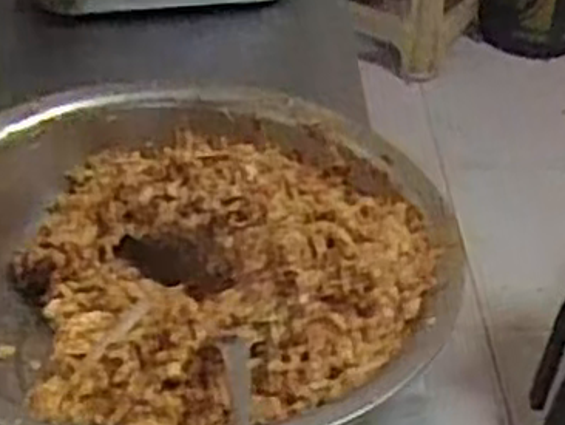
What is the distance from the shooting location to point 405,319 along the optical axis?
2.018 ft

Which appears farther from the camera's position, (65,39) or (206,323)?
(65,39)

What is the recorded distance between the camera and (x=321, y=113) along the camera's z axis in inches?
30.89

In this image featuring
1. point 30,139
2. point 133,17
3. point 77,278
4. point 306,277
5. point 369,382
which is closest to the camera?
point 369,382

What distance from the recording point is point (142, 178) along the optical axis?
72.7 centimetres

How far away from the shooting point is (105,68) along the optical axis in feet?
4.03

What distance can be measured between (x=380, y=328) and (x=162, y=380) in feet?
0.44

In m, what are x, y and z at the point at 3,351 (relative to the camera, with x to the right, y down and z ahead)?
(-0.188, 0.094, 0.688)

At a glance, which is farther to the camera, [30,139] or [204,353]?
[30,139]

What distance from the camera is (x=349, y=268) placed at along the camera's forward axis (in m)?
0.64

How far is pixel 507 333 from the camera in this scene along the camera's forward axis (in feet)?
6.00

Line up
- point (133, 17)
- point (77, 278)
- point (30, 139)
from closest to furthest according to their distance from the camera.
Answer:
1. point (77, 278)
2. point (30, 139)
3. point (133, 17)

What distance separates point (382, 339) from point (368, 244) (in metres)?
0.08

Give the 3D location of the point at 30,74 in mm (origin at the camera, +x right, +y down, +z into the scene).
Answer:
(-292, -158, 1197)

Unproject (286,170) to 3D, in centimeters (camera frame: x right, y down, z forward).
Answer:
(0.3, -3.1, 76.7)

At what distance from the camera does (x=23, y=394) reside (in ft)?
2.16

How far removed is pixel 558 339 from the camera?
5.164ft

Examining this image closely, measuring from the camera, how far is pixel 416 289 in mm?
632

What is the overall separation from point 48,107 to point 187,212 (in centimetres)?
15.8

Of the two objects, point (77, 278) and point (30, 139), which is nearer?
point (77, 278)

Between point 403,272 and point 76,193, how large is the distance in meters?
0.27

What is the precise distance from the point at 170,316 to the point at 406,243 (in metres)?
0.16

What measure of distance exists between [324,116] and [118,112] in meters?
0.16
